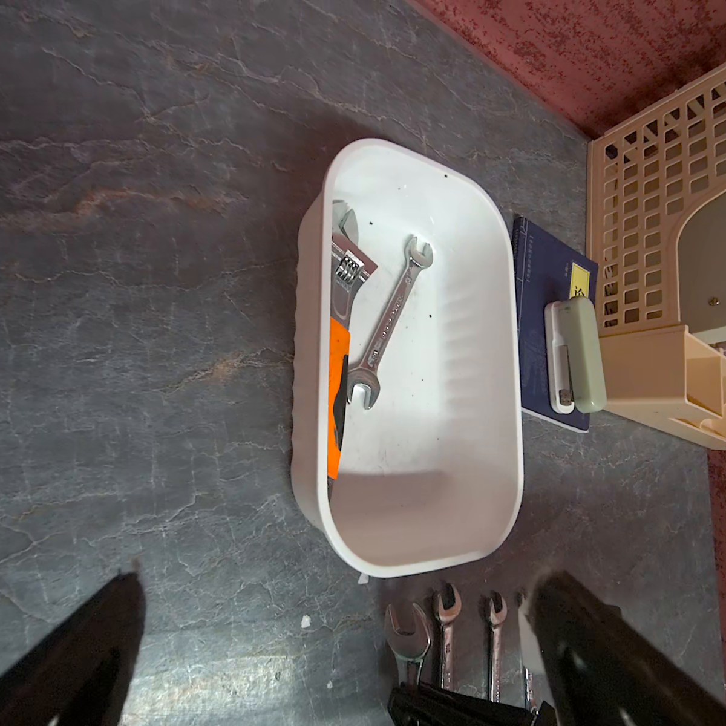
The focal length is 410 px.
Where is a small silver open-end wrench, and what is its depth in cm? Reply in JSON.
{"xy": [418, 253], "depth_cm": 34.3}
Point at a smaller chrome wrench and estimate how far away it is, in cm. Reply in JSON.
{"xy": [446, 613], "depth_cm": 31.8}
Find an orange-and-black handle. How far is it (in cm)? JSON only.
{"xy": [341, 339], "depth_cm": 28.8}
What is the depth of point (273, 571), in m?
0.26
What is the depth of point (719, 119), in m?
0.40
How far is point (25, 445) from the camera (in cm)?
20.5
